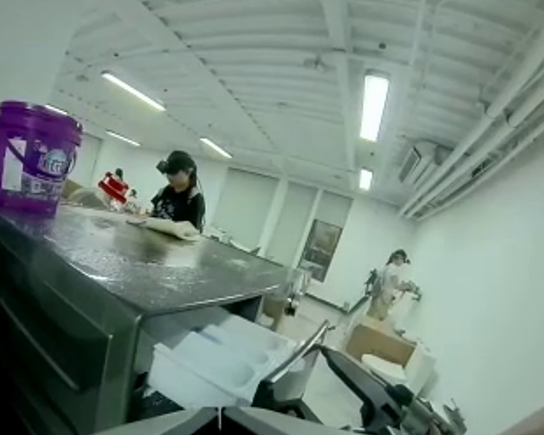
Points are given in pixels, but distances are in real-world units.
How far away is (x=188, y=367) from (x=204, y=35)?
10.064 ft

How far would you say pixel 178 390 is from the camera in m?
0.178

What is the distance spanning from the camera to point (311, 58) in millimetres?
2069

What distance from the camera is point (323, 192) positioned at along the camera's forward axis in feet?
16.538

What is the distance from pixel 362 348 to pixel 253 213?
9.964ft

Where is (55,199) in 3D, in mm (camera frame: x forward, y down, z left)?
(386, -53, 381)

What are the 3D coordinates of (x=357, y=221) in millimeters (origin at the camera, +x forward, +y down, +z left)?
(5000, 52, -1574)

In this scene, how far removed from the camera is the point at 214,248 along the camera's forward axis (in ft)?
1.991

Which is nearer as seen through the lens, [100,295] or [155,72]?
[100,295]

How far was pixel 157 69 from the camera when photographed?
323.9 cm

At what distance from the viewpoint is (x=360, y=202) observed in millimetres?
5043

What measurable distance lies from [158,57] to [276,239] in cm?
338.3

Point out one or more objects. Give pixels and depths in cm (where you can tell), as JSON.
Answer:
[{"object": "drawer", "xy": [220, 355]}, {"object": "purple bucket", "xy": [35, 158], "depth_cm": 33.3}]

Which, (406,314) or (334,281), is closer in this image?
(406,314)

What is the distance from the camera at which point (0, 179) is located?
30.4cm

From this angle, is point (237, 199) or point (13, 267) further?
point (237, 199)

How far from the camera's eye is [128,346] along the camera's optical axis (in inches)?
5.84

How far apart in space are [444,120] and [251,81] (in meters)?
2.164
